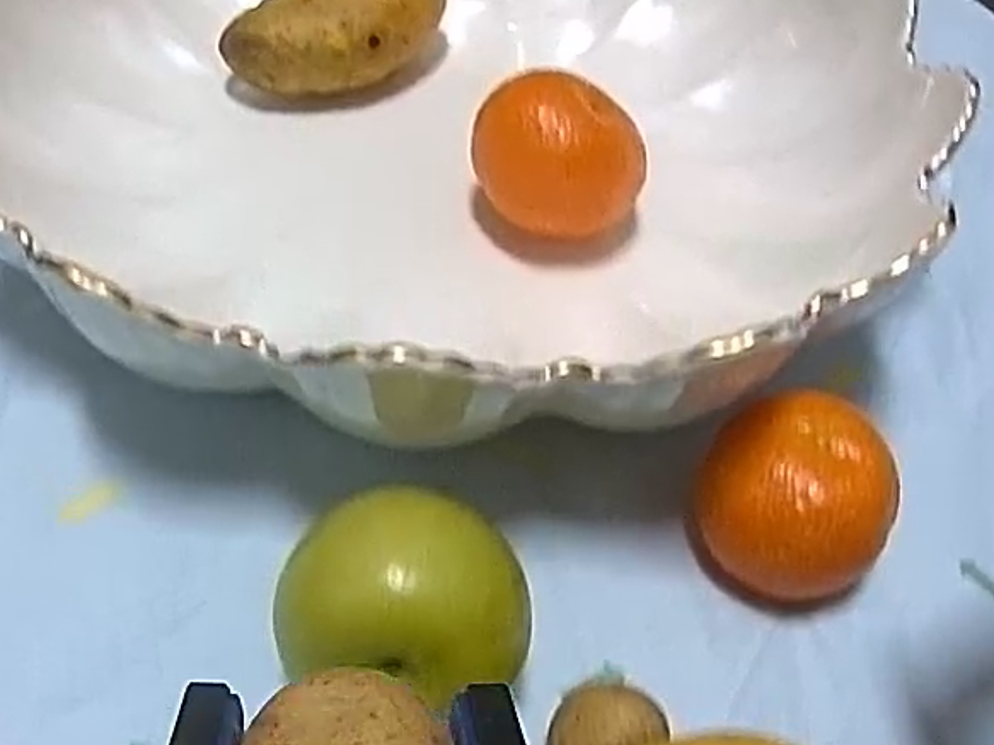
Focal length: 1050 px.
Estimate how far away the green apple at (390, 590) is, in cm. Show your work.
True span ~ 4.4 cm
Edges: (283, 566), (529, 622)
Apparent span = sqrt((529 - 283)**2 + (622 - 566)**2) = 252 px
Distance from the camera = focal length * true span / apparent span = 1050 * 4.4 / 252 = 18.3 cm
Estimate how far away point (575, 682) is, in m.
0.206
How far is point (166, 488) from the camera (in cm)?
23.6
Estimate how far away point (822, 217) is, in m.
0.256
